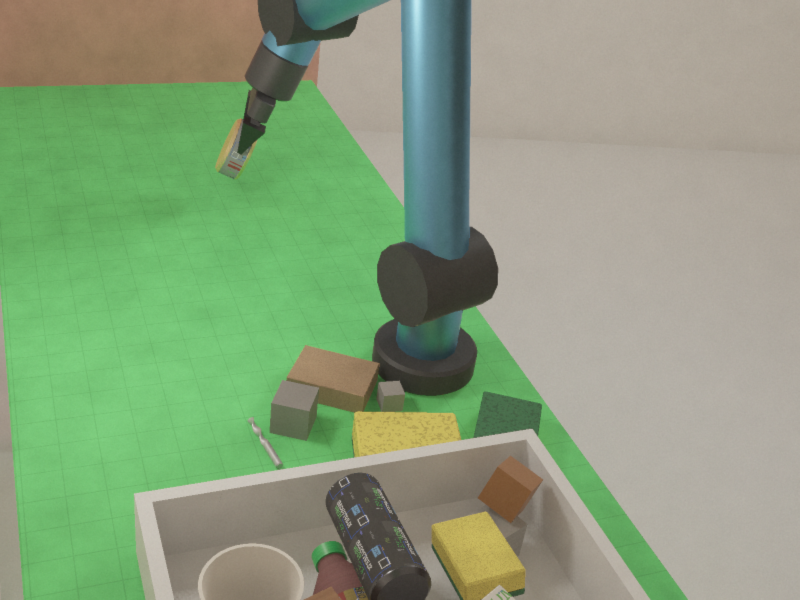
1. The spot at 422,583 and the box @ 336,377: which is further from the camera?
the box @ 336,377
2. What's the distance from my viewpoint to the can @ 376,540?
83 centimetres
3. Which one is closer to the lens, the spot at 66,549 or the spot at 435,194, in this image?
the spot at 66,549
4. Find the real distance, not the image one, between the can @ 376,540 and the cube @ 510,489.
17 centimetres
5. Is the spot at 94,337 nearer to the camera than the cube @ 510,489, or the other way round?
the cube @ 510,489
